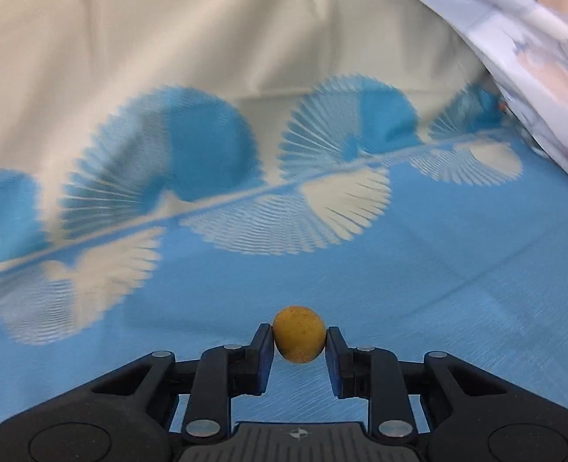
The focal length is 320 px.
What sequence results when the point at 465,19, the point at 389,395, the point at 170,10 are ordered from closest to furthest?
the point at 389,395 → the point at 170,10 → the point at 465,19

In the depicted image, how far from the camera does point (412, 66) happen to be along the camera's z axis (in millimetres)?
492

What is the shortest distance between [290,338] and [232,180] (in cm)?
33.2

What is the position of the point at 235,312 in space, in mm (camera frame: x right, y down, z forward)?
(-41, 68, 267)

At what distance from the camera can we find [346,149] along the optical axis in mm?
497

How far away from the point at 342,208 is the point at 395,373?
1.029ft

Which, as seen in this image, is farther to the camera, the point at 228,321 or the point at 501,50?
the point at 501,50

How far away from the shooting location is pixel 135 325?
268 millimetres

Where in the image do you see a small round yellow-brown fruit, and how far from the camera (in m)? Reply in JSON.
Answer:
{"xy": [298, 333], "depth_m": 0.124}

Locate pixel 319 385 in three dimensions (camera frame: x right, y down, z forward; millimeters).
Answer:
(22, 100, 195)

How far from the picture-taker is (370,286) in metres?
0.273

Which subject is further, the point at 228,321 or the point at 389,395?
the point at 228,321

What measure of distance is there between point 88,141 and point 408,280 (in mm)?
385

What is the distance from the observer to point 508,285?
0.243 meters

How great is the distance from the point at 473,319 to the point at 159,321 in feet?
0.873

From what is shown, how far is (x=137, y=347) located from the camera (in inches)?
9.63

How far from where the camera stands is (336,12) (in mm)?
425

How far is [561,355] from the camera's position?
0.171 m
